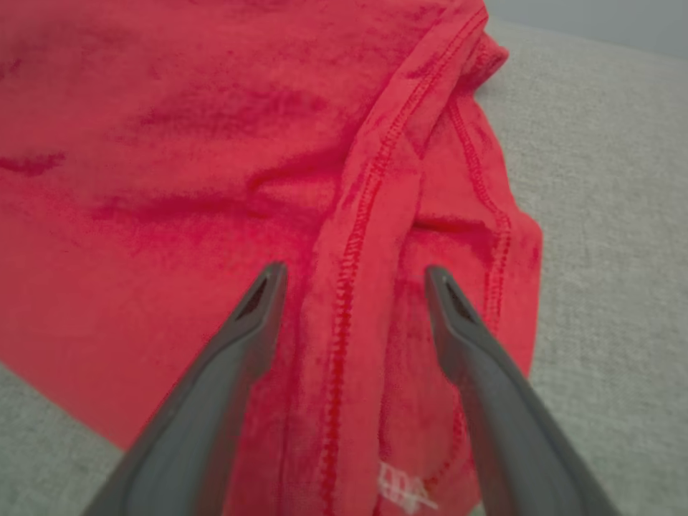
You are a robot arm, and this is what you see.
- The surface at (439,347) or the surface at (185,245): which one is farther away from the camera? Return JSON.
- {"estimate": "surface at (185,245)"}
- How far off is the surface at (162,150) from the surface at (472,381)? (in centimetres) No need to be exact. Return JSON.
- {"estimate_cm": 13}
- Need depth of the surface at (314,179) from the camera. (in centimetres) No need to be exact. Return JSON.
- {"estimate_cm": 13}
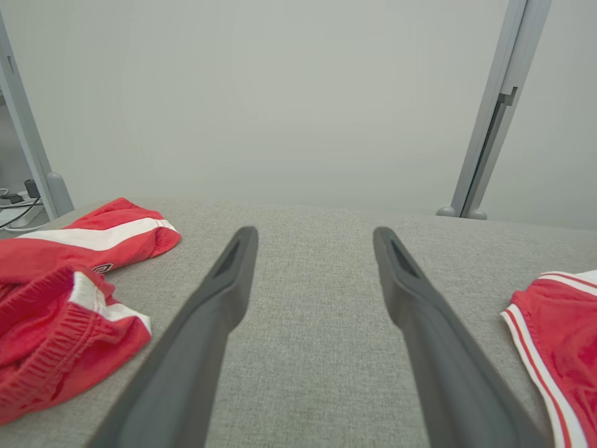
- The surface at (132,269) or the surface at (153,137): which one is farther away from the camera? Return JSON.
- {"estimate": "surface at (153,137)"}
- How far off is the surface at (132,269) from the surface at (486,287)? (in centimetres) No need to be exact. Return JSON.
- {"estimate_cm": 32}
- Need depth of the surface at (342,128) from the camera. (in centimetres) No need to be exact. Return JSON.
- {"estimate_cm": 61}
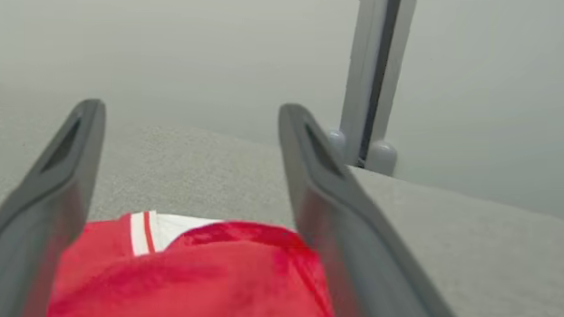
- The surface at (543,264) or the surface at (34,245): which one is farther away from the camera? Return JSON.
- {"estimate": "surface at (543,264)"}
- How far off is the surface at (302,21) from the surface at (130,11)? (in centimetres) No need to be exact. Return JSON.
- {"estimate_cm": 29}
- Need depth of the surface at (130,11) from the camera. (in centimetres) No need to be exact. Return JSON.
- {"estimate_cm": 69}
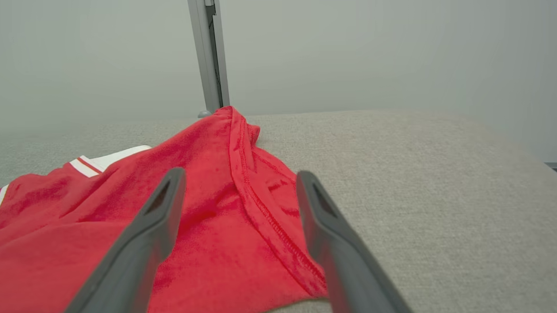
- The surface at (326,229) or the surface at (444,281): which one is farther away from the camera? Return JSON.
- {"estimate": "surface at (444,281)"}
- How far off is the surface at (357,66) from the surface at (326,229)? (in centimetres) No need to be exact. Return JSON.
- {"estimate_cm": 64}
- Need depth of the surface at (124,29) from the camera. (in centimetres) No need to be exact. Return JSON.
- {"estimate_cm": 59}
